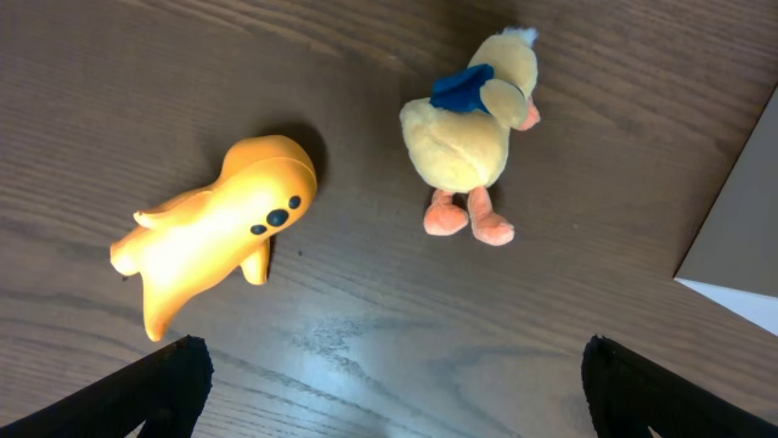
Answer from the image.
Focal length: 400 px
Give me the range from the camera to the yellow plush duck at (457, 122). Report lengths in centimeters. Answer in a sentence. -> The distance from the camera to the yellow plush duck at (457, 122) is 24.4 centimeters.
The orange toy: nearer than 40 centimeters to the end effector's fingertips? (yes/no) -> yes
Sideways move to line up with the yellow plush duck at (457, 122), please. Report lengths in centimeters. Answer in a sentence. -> The TCP must translate sideways to align with the yellow plush duck at (457, 122), by 4.1 centimeters to the right.
